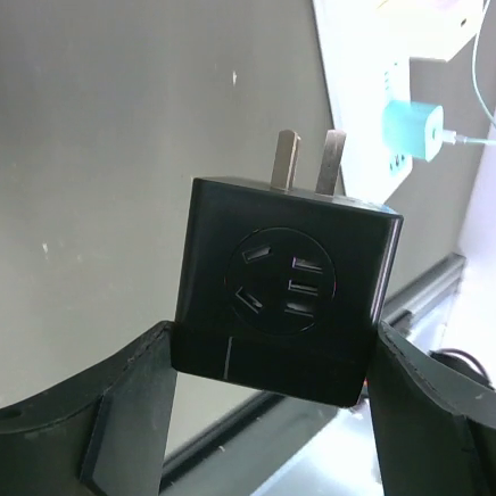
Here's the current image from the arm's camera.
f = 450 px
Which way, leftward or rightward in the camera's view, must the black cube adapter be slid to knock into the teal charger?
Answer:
rightward
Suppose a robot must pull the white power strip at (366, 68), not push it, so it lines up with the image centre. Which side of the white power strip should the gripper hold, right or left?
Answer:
left
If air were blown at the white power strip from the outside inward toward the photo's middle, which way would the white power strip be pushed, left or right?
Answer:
left
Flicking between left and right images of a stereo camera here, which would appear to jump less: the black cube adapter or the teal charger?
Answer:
the teal charger
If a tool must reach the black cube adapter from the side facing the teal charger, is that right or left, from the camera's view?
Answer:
right
